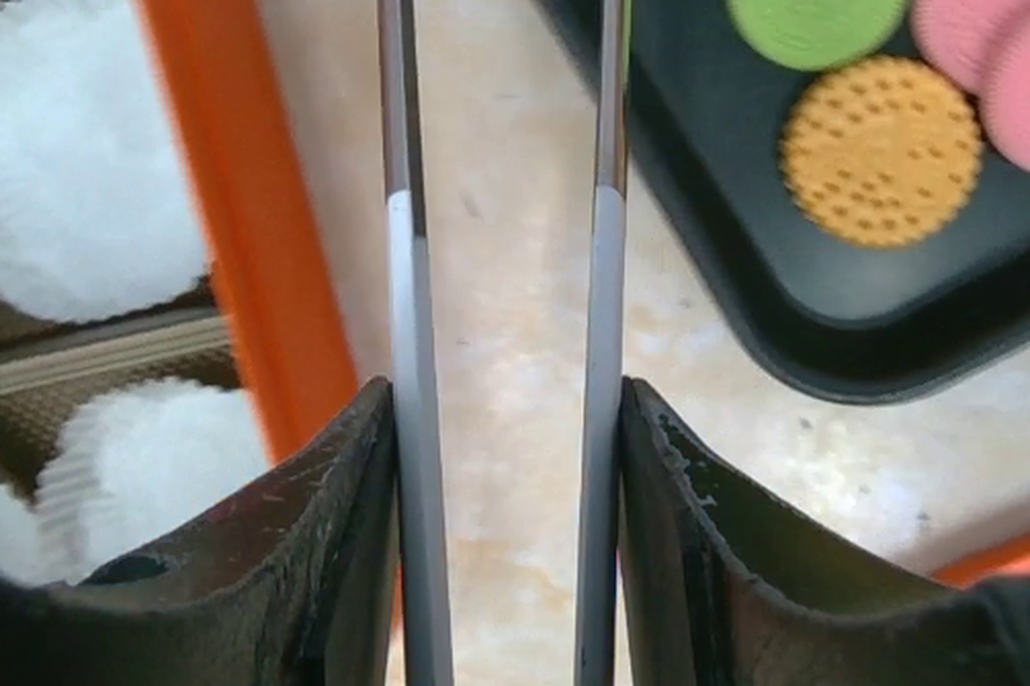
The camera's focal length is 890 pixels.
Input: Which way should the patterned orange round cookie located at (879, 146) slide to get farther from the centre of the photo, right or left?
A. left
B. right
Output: B
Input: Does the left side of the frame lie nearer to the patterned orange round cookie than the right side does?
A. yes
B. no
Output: B
